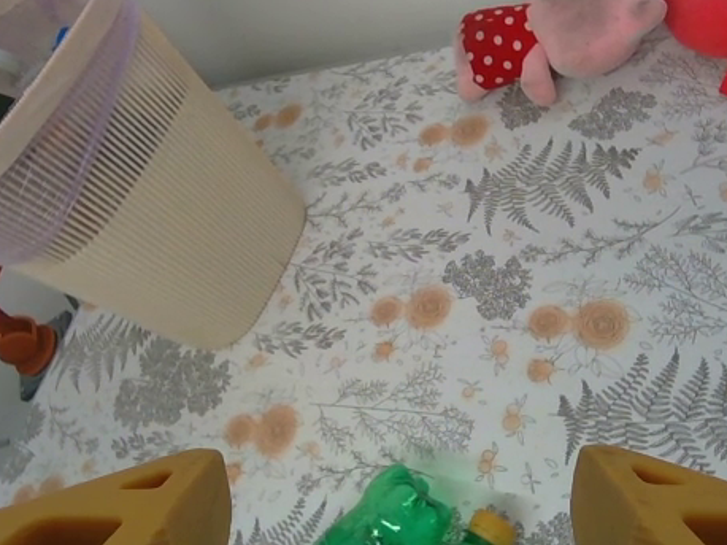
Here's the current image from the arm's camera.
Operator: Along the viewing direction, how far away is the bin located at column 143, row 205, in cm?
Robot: 49.7cm
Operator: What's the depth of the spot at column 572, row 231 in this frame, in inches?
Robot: 20.0in
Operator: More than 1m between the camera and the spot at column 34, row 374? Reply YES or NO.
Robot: NO
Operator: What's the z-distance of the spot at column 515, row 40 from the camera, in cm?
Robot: 56.8cm
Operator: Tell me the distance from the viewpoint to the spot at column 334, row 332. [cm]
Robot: 58.2cm
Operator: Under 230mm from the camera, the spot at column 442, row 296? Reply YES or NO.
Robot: NO
